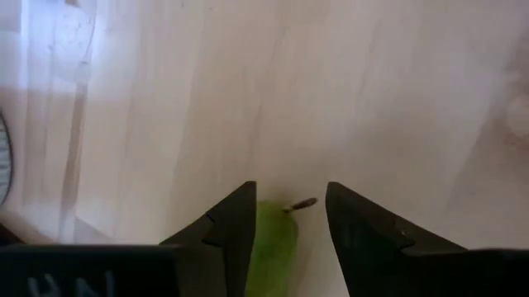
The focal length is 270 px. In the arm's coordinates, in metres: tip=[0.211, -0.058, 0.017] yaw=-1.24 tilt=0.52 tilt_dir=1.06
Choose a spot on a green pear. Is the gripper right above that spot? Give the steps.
Green pear: pixel (274, 247)
Spot straight below the gripper: (305, 189)
Gap right in the image ≈ -0.016 m
Gap up in the image ≈ -0.031 m
Image right, in the arm's axes = (cos(yaw), sin(yaw)) = (cos(-1.24), sin(-1.24)) = (0.325, -0.946)
Image up, in the arm's axes = (-sin(yaw), cos(yaw)) = (0.946, 0.325)
Move = gap right * image right + gap up * image up = -0.016 * (0.325, -0.946) + (-0.031) * (0.946, 0.325) = (-0.035, 0.005) m
Goal = tip + move = (0.211, -0.058) + (-0.035, 0.005) = (0.176, -0.053) m
Distance to move = sqrt((-0.035)^2 + 0.005^2) = 0.035 m
Lined up (within 0.02 m)? 0.035 >= 0.02, so no
